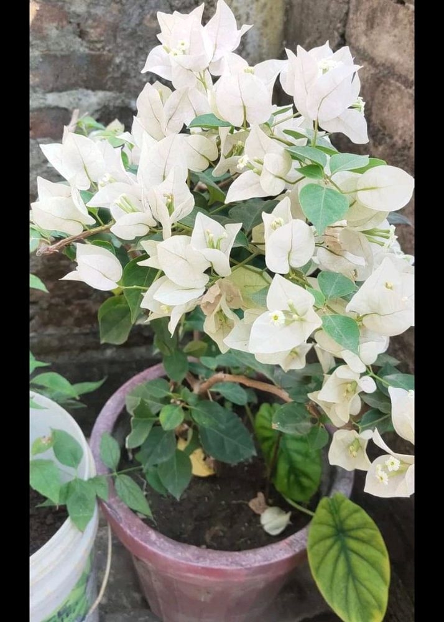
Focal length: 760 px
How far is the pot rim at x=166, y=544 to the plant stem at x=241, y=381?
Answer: The distance is about 0.191 m.
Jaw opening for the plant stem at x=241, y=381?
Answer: I'd say 0.008 m.
